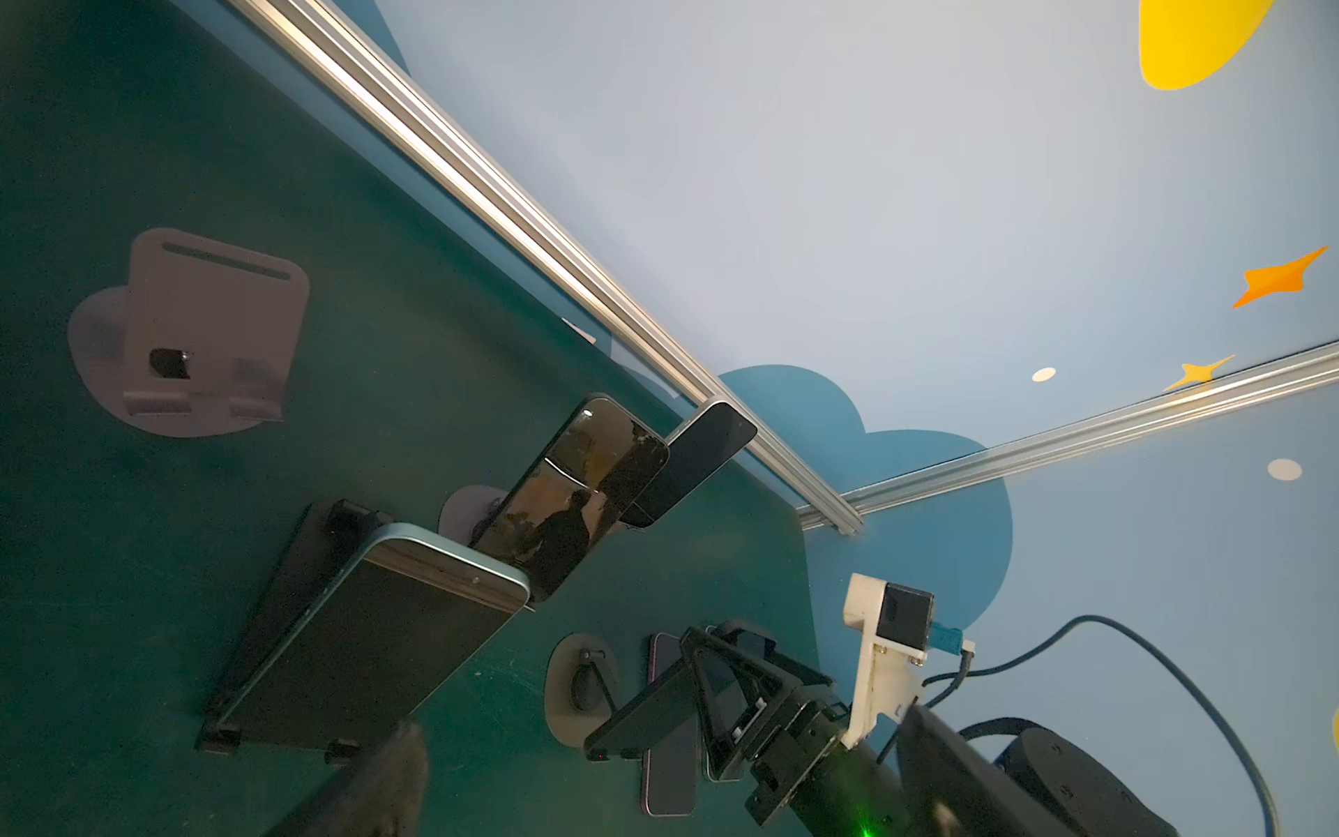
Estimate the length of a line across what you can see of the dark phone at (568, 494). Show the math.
Actual span ≈ 6.3 cm
Edge pixels: (532, 463), (609, 529)
Span in pixels = √((609 − 532)² + (529 − 463)²) = 101 px
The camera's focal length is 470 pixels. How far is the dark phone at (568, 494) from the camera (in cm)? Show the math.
Depth = focal length × actual span ÷ span in pixels = 470 × 6.3 ÷ 101 = 29.3 cm
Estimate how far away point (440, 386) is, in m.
0.375
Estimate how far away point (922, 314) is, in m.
0.519
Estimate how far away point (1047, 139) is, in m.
0.378
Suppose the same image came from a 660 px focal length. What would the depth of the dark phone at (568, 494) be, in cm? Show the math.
Depth = focal length × actual span ÷ span in pixels = 660 × 6.3 ÷ 101 = 41.2 cm
